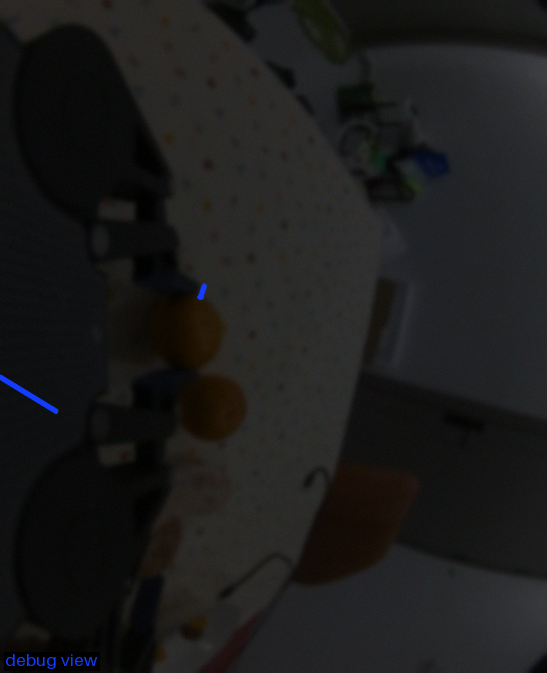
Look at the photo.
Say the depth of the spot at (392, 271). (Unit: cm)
It's about 157.1 cm away.
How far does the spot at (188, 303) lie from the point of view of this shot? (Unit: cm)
Estimated at 13.7 cm.
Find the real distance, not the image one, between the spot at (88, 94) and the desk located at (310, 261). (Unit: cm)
Close to 24.9 cm.
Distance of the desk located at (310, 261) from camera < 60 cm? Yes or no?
Yes
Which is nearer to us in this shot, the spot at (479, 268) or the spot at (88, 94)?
The spot at (88, 94) is in front.
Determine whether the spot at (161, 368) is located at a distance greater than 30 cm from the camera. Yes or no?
No
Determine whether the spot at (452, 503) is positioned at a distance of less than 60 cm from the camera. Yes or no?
No
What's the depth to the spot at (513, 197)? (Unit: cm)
Roughly 118.1 cm.
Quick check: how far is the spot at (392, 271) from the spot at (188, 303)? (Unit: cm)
Best guess: 163.7 cm.
